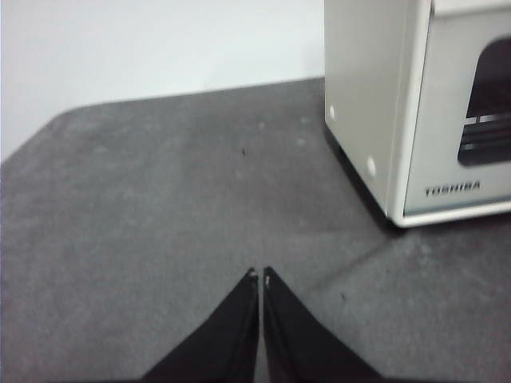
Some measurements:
(1) How much up-down offset separates the cream-white boxy Toshiba toaster oven at pixel (398, 103) from the TCP's approach line in the tool frame? No need to be exact. Answer in a sentence.
Solution: In the end effector frame, the vertical misalignment between the approach axis and the cream-white boxy Toshiba toaster oven at pixel (398, 103) is 4 cm up.
